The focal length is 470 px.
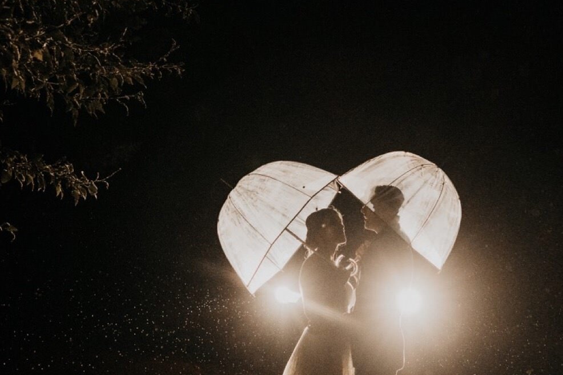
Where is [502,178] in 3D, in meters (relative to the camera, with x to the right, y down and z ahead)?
(3.72, -0.15, 7.52)

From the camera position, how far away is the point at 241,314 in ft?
21.9

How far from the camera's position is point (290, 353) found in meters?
6.48

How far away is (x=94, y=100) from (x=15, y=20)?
2.05ft

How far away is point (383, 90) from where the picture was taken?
8802 mm

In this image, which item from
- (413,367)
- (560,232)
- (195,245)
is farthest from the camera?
(195,245)

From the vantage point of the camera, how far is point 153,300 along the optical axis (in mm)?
7215

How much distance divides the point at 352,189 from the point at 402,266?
0.77 metres

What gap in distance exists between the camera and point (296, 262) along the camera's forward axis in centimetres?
354

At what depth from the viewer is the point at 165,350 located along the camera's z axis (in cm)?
627

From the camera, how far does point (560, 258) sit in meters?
6.40

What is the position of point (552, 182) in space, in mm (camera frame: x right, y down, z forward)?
(4405, -94, 7174)

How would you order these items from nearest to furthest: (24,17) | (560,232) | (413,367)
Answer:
(24,17), (413,367), (560,232)

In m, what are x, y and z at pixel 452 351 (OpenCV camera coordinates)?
(2.24, 2.15, 5.72)

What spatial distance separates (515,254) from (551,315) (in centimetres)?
110

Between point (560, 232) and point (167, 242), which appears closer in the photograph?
point (560, 232)

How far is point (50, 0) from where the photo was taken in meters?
3.27

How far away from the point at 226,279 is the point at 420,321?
3.00 metres

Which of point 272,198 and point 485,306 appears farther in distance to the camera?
point 485,306

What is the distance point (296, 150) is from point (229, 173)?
1.26 meters

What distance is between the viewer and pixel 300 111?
894 cm

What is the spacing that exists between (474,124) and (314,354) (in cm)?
670

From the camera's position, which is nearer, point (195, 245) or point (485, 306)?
point (485, 306)
